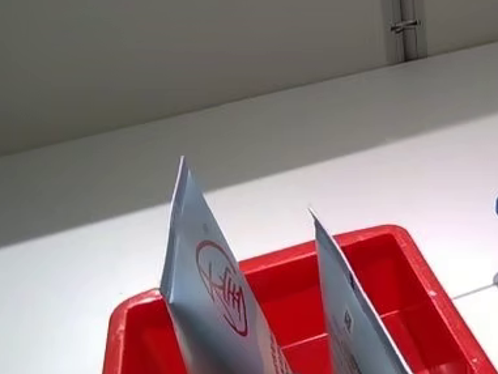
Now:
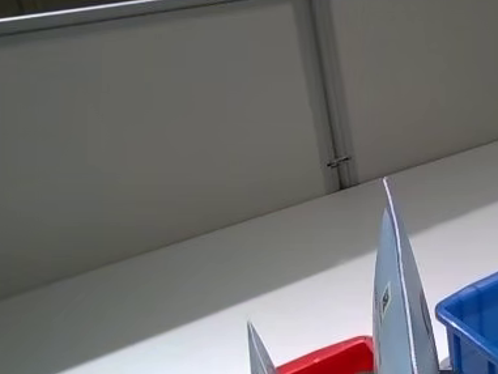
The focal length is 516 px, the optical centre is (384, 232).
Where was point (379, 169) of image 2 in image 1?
[455, 40]
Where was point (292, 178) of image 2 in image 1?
[346, 41]
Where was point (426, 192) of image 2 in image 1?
out of view
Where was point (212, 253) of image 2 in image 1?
[243, 119]
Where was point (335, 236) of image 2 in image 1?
[388, 111]
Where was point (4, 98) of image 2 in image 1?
out of view
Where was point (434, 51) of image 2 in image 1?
out of view
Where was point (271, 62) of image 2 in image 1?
out of view
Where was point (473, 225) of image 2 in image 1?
out of view
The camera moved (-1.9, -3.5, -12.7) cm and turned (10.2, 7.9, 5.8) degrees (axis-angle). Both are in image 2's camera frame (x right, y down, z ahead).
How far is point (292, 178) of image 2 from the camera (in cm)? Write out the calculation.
Match in image 1: (346, 41)
Lens distortion: small
With the camera's turn undone = (346, 41) rotated by (-10.2, -7.9, -5.8) degrees = (263, 145)
Shift in y = 145 - 178 = -33 px
Pixels from centre = 145 - 232 = -87 px
Depth = (focal length · move down - pixels from centre · move ahead) / shift = (516 · (-3.5) - (-87) · (-12.7)) / (-33) = (-1806 - 1104.9) / (-33) = -2910.9 / (-33) = 88.2 cm
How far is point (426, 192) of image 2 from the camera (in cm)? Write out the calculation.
Match in image 1: out of view, so can't triangulate
Estimated depth ≈ 85.2 cm
